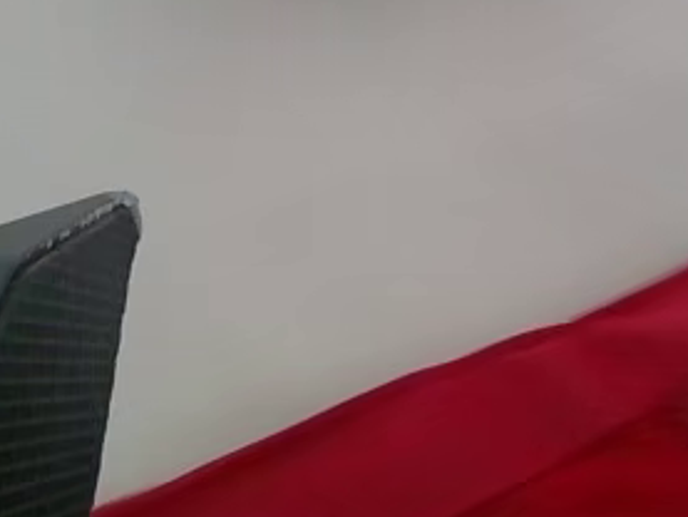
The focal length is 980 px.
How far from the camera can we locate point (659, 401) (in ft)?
0.817

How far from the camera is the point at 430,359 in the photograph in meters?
0.246

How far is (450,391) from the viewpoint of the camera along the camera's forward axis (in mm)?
232

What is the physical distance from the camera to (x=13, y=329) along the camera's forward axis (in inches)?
2.83

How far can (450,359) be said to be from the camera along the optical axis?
246mm

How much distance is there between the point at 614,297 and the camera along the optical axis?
284 mm

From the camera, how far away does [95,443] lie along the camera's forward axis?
3.59 inches

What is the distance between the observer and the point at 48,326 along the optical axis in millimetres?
79
